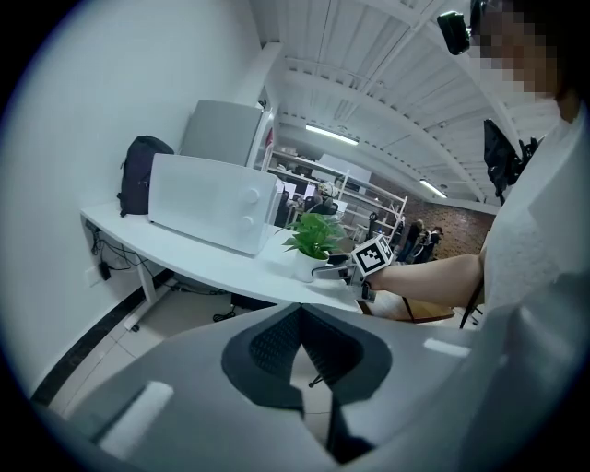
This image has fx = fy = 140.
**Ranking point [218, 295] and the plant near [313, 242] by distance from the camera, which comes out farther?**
point [218, 295]

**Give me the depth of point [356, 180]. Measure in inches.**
about 129.6 in

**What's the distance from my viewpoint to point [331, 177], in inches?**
about 142.2 in

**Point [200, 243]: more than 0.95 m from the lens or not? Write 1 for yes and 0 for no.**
0

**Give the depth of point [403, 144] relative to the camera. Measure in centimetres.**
about 243.8 cm

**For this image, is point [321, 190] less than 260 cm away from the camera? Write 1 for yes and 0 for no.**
1

